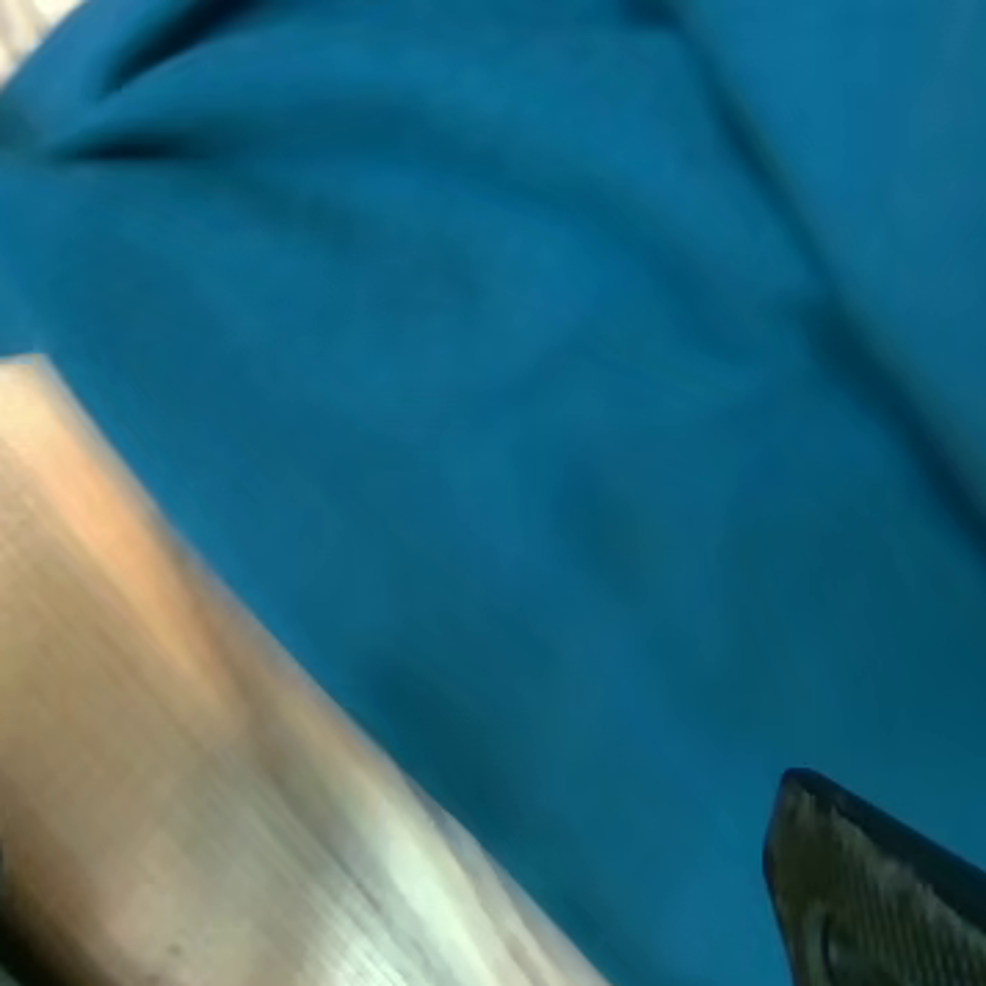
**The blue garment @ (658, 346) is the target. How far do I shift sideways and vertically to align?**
Right: 6.1 cm, then up: 1.5 cm

